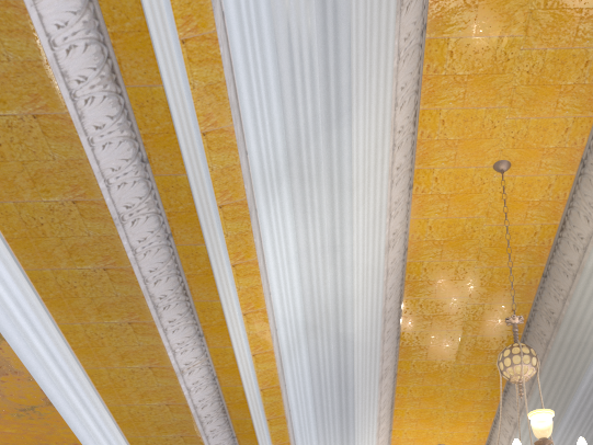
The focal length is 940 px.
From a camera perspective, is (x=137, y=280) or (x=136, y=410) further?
(x=136, y=410)

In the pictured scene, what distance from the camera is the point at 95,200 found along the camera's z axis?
3.66 meters

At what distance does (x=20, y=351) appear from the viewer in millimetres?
3460

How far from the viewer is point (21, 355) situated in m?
3.48

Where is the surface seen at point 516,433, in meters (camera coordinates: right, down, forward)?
(1.85, 1.70, 7.70)

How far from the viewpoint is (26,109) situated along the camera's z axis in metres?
3.29

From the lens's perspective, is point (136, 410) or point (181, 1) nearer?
point (181, 1)

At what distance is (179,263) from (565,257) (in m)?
2.68

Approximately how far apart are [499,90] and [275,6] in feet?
4.93

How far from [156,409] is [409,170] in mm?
1871

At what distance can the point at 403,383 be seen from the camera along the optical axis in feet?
24.4

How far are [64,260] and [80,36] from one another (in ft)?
3.70

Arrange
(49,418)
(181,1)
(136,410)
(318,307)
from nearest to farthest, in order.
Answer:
1. (181,1)
2. (49,418)
3. (136,410)
4. (318,307)

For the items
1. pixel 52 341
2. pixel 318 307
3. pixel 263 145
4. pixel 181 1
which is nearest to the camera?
pixel 181 1

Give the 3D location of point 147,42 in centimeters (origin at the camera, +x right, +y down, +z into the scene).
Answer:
(-45, -52, 320)

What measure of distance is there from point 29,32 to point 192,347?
79.5 inches

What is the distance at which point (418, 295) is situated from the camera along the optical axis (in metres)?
6.37

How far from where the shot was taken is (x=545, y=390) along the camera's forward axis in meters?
6.86

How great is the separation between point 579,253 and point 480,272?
700 mm

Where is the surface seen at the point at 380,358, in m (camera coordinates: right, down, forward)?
(0.59, 0.93, 6.66)

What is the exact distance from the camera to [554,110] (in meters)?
4.97

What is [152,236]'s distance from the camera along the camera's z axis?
3950 millimetres

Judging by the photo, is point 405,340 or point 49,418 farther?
point 405,340
